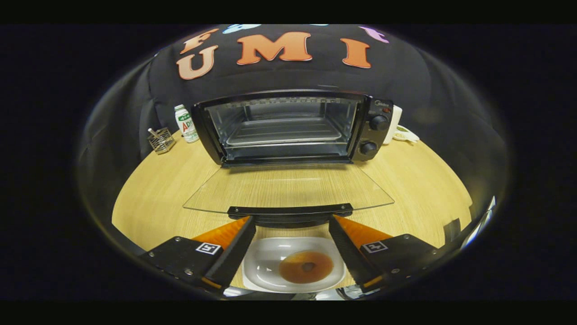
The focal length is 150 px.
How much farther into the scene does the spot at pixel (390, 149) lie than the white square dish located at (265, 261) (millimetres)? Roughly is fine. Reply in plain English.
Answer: The depth gap between the white square dish located at (265, 261) and the farther spot at pixel (390, 149) is 247 millimeters.
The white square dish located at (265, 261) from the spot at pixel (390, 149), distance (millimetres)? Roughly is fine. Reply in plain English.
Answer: The estimated distance from the spot at pixel (390, 149) to the white square dish located at (265, 261) is 500 millimeters.
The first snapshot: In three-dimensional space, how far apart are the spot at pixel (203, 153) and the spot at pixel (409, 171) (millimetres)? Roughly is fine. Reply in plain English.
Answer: The distance from the spot at pixel (203, 153) to the spot at pixel (409, 171) is 643 millimeters.
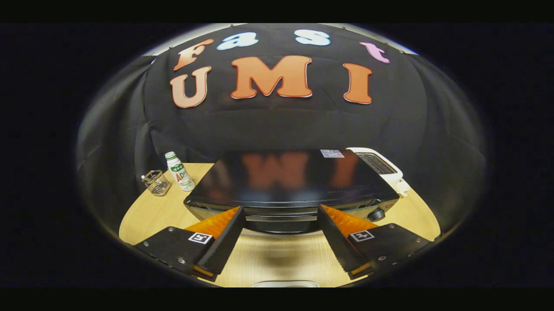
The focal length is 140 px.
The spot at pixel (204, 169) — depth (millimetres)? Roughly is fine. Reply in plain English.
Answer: From the viewpoint of this photo, the spot at pixel (204, 169) is 681 millimeters away.
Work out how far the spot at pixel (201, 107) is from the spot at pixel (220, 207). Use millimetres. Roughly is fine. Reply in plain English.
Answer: The real-world distance between the spot at pixel (201, 107) and the spot at pixel (220, 207) is approximately 715 millimeters.
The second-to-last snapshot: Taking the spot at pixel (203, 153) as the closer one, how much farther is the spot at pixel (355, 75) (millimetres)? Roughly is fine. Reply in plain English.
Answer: The camera's distance to the spot at pixel (355, 75) is greater than its distance to the spot at pixel (203, 153) by 153 millimeters.
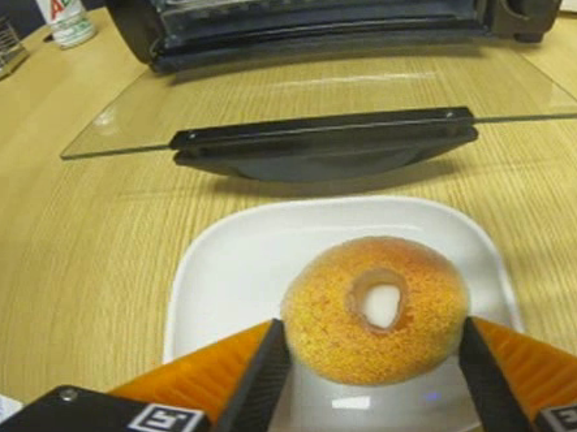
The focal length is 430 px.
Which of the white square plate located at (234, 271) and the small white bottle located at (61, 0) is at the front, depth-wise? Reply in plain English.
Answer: Of the white square plate located at (234, 271) and the small white bottle located at (61, 0), the camera is closer to the white square plate.
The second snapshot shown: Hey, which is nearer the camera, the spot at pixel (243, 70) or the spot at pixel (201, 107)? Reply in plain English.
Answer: Looking at the spot at pixel (243, 70) and the spot at pixel (201, 107), the camera sits closer to the spot at pixel (243, 70).
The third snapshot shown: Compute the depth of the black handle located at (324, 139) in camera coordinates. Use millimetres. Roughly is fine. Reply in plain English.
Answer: From where the picture was taken, the black handle located at (324, 139) is about 189 millimeters away.
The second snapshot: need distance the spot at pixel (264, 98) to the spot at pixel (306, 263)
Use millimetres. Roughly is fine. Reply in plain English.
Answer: The vector from the spot at pixel (264, 98) to the spot at pixel (306, 263) has a length of 739 millimeters.
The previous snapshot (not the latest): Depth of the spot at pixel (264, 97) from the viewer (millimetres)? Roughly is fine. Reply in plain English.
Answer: The spot at pixel (264, 97) sits 614 millimeters from the camera.
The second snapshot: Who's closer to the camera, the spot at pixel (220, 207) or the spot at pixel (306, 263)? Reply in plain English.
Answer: Weighing the spot at pixel (220, 207) against the spot at pixel (306, 263) for camera distance, the nearer is the spot at pixel (220, 207).
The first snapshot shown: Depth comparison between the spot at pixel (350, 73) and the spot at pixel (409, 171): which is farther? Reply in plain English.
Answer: Between the spot at pixel (350, 73) and the spot at pixel (409, 171), the greater distance from the camera belongs to the spot at pixel (350, 73).
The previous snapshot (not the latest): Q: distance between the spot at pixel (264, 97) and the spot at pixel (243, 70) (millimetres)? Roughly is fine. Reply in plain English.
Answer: In the real scene, the spot at pixel (264, 97) and the spot at pixel (243, 70) are separated by 204 millimeters, point to point.
